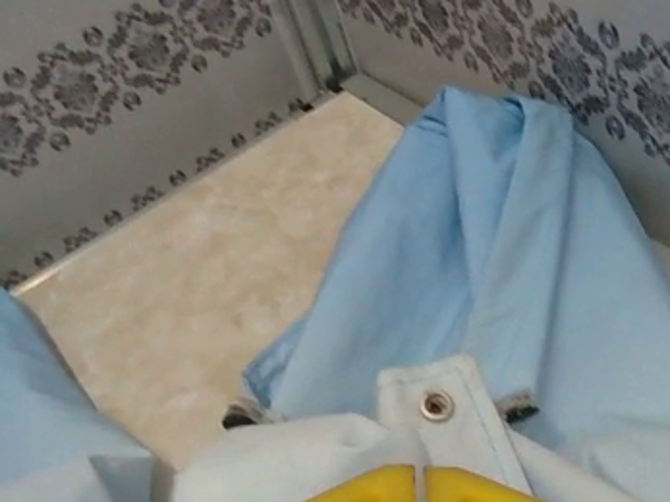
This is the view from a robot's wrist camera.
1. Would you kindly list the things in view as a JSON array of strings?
["light blue fabric", "white fabric flap", "metal eyelet", "yellow gripper fingers", "beige marbled surface", "grey patterned walls"]
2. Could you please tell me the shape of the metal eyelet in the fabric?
A round ring
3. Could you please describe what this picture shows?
Light blue and white fabric with a metal eyelet lies on a beige marbled surface beside grey patterned walls, with two yellow gripper fingertips at the bottom edge.
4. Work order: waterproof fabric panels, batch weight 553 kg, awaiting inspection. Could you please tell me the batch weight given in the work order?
The batch weight given is 553 kg.
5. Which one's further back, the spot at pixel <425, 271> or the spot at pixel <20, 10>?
the spot at pixel <20, 10>
